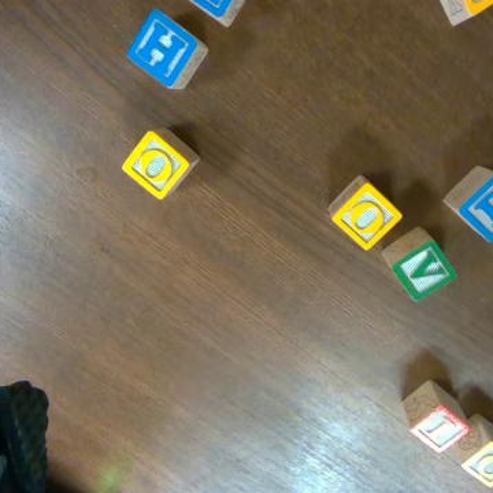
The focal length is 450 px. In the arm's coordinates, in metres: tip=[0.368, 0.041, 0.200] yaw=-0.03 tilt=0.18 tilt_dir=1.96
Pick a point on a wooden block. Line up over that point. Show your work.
Wooden block: pixel (366, 214)
Spot straight below the gripper: (287, 208)
Offset right in the picture ≈ 0.047 m
Offset up in the picture ≈ 0.004 m
Picture right, in the arm's axes = (cos(yaw), sin(yaw)) = (cos(-0.03), sin(-0.03)) = (1.000, -0.030)
Picture up, in the arm's axes = (-sin(yaw), cos(yaw)) = (0.030, 1.000)
Move = offset right × picture right + offset up × picture up = 0.047 × (1.000, -0.030) + 0.004 × (0.030, 1.000) = (0.047, 0.003) m
Target = tip + move = (0.368, 0.041) + (0.047, 0.003) = (0.415, 0.044) m
Distance to move = √(0.047² + 0.003²) = 0.047 m
Lined up before moving (within 0.02 m)? 0.047 ≥ 0.02, so no
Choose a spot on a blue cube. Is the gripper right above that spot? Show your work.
Blue cube: pixel (169, 52)
Spot straight below the gripper: (287, 208)
Offset right in the picture ≈ -0.066 m
Offset up in the picture ≈ 0.092 m
Picture right, in the arm's axes = (cos(yaw), sin(yaw)) = (cos(-0.03), sin(-0.03)) = (1.000, -0.030)
Picture up, in the arm's axes = (-sin(yaw), cos(yaw)) = (0.030, 1.000)
Move = offset right × picture right + offset up × picture up = -0.066 × (1.000, -0.030) + 0.092 × (0.030, 1.000) = (-0.063, 0.094) m
Target = tip + move = (0.368, 0.041) + (-0.063, 0.094) = (0.305, 0.135) m
Distance to move = √((-0.063)² + 0.094²) = 0.113 m
Lined up (within 0.02 m)? 0.113 ≥ 0.02, so no
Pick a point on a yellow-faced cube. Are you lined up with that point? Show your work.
Yellow-faced cube: pixel (162, 159)
Spot straight below the gripper: (287, 208)
Offset right in the picture ≈ -0.073 m
Offset up in the picture ≈ 0.034 m
Picture right, in the arm's axes = (cos(yaw), sin(yaw)) = (cos(-0.03), sin(-0.03)) = (1.000, -0.030)
Picture up, in the arm's axes = (-sin(yaw), cos(yaw)) = (0.030, 1.000)
Move = offset right × picture right + offset up × picture up = -0.073 × (1.000, -0.030) + 0.034 × (0.030, 1.000) = (-0.072, 0.036) m
Target = tip + move = (0.368, 0.041) + (-0.072, 0.036) = (0.296, 0.077) m
Distance to move = √((-0.072)² + 0.036²) = 0.080 m
Lined up (within 0.02 m)? 0.080 ≥ 0.02, so no
